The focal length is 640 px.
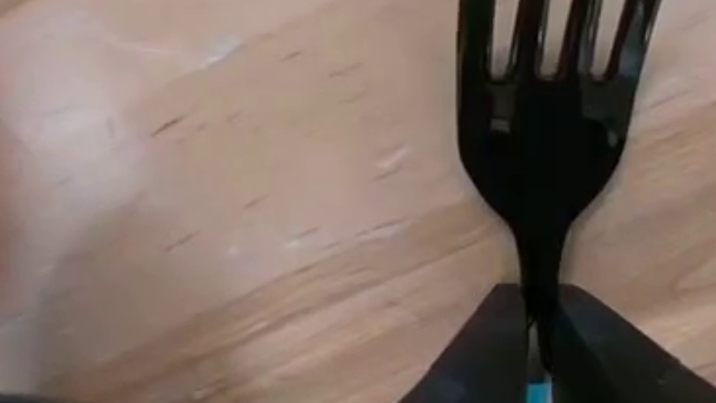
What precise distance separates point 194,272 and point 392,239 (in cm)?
3.0

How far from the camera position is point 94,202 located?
0.097m

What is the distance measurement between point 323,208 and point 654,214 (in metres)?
0.050

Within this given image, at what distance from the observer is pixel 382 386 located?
0.353 feet

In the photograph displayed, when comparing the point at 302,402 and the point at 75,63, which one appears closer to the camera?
the point at 75,63

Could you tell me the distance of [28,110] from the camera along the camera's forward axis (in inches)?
3.60

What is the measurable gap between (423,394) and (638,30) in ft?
0.184

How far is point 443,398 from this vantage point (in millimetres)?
65

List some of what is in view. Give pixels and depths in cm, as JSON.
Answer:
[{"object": "fork", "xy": [544, 155], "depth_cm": 8.9}]

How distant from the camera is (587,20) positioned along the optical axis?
0.275ft

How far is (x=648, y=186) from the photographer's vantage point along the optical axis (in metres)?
0.089

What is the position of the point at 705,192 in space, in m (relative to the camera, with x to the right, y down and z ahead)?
(0.052, -0.001, 0.088)

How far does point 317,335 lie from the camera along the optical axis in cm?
10.4

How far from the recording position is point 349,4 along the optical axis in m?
0.082

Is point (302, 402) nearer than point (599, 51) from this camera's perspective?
No

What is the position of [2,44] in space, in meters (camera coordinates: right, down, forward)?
(-0.044, -0.020, 0.088)

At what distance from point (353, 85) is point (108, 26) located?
0.031 metres

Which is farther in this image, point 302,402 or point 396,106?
point 302,402
